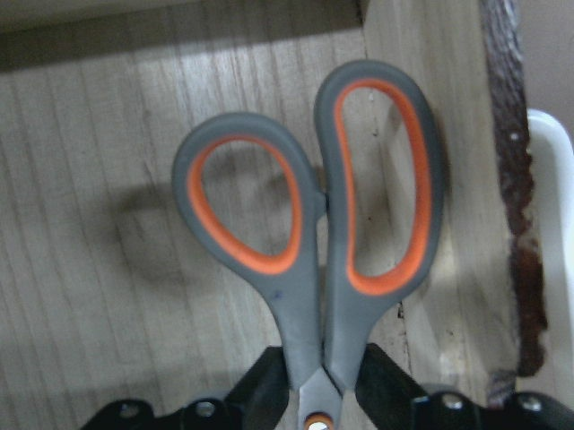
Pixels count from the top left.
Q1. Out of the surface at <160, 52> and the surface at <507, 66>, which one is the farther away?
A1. the surface at <160, 52>

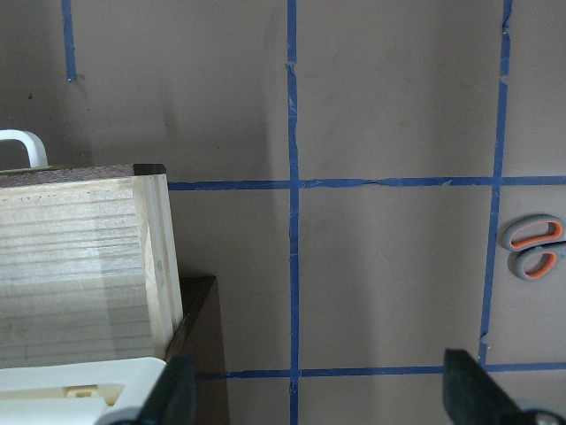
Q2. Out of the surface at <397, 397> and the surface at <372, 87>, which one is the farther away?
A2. the surface at <397, 397>

